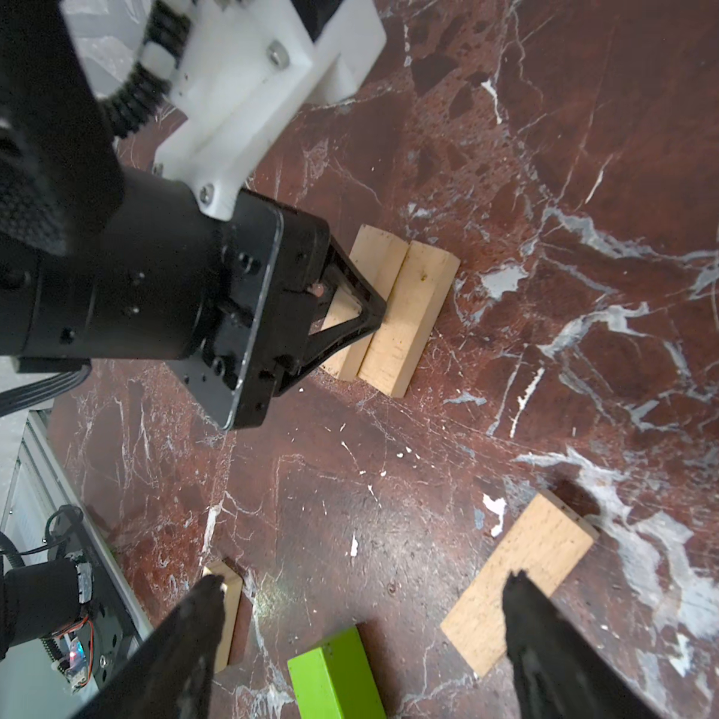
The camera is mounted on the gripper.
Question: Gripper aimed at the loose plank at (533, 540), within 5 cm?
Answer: No

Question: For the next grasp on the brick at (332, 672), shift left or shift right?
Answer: Left

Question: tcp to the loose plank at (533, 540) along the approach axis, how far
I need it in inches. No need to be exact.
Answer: 2 in

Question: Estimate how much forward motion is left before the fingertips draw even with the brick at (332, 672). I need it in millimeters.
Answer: 54 mm

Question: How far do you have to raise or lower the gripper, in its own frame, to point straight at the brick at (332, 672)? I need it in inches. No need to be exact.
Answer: 5 in down

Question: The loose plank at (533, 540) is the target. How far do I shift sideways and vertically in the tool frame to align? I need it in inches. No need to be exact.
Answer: 3 in to the right, 2 in down

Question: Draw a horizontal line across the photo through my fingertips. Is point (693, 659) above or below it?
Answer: Below

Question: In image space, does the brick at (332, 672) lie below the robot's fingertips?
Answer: Yes

